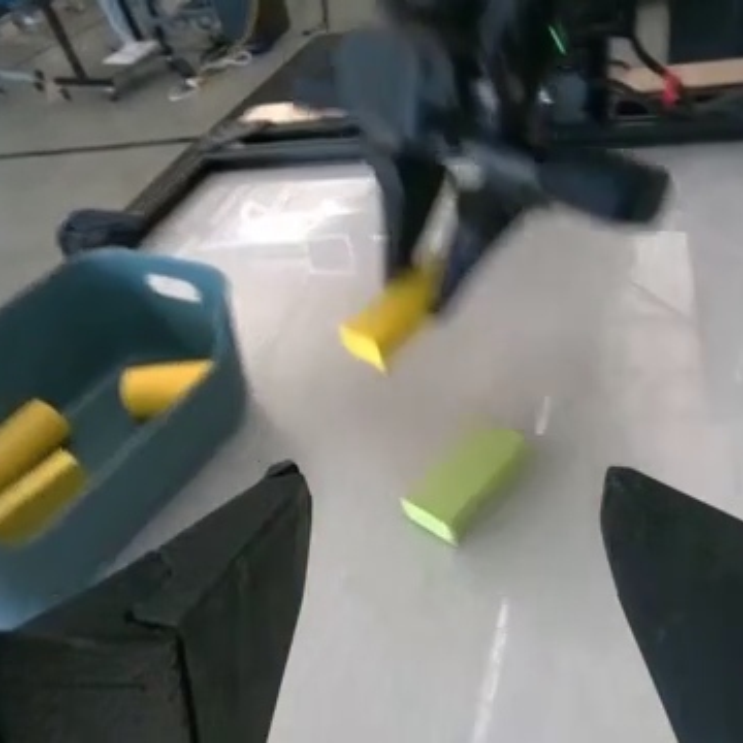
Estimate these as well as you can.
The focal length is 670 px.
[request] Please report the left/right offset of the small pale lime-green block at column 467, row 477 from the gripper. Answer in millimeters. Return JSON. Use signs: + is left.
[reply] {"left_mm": -22}
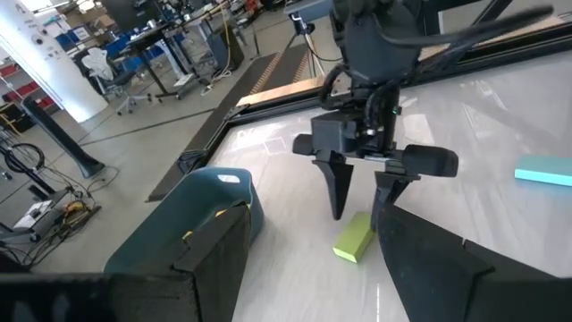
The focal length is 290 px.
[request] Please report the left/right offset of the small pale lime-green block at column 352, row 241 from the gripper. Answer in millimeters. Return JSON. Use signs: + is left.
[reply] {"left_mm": -65}
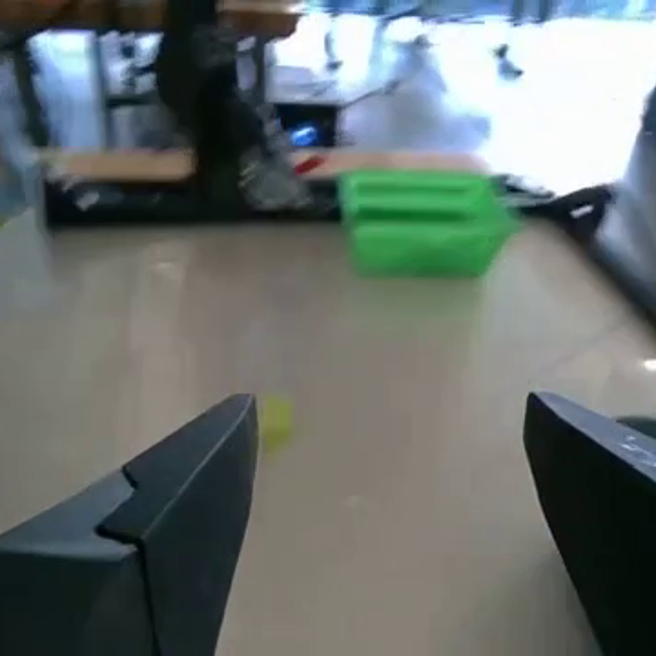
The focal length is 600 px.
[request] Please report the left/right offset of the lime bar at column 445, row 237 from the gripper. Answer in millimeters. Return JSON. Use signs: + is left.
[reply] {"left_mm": -72}
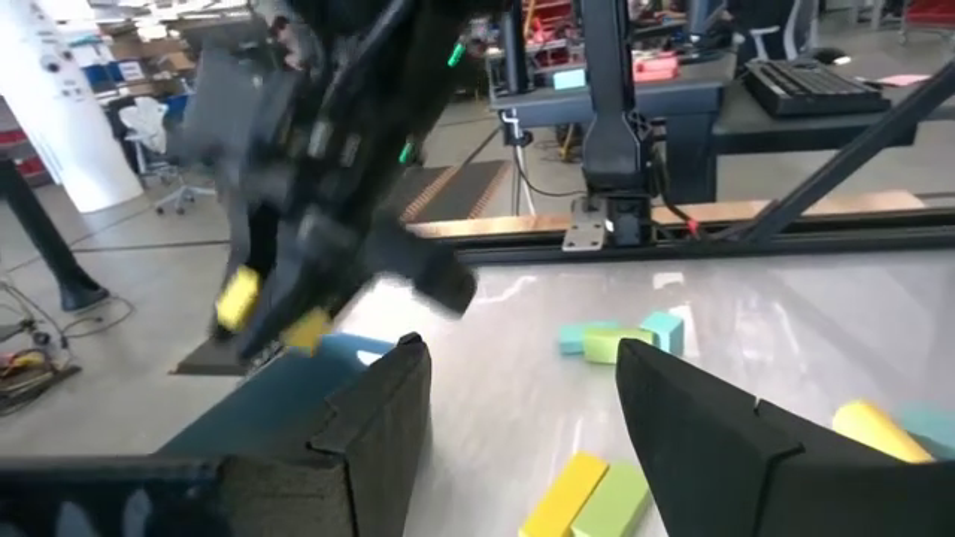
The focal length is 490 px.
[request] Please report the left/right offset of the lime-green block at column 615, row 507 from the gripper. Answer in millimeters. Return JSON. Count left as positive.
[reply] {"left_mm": -75}
